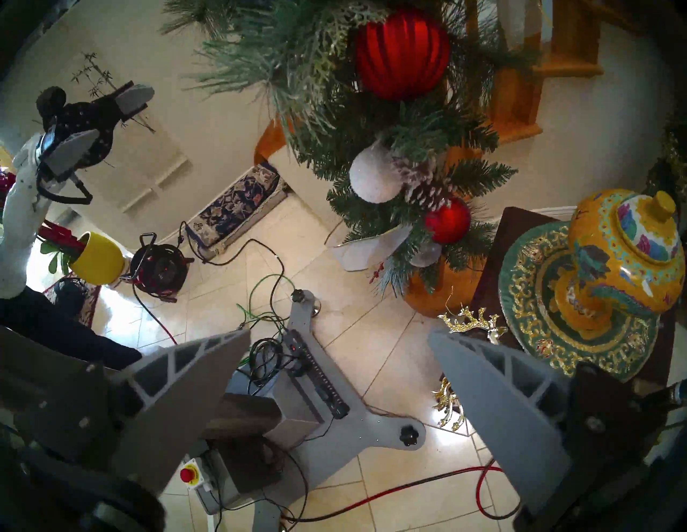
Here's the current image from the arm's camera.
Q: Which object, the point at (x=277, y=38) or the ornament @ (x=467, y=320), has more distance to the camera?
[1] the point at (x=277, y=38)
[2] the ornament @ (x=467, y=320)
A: 2
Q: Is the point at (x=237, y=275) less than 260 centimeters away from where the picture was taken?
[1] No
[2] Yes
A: 2
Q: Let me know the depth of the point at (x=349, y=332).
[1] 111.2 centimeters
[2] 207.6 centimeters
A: 1
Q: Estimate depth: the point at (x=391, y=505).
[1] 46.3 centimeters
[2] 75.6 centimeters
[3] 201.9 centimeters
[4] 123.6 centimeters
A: 2
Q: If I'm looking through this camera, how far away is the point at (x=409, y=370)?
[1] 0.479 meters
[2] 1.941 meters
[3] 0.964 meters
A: 3
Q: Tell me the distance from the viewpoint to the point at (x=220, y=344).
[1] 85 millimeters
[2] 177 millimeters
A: 1
